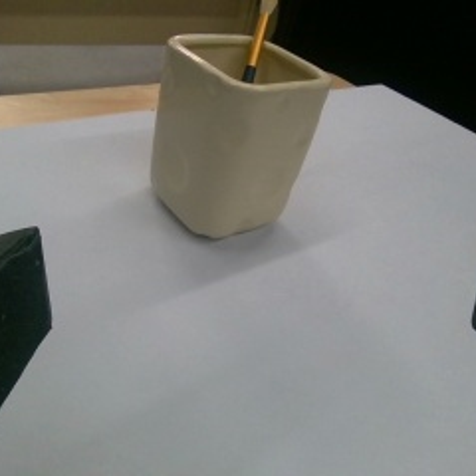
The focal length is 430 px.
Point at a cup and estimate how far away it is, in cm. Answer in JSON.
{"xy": [235, 125], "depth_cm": 22.9}
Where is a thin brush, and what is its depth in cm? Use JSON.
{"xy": [258, 34], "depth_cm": 27.9}
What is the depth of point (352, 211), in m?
0.35
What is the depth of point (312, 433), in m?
0.20
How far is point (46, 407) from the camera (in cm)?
18.5
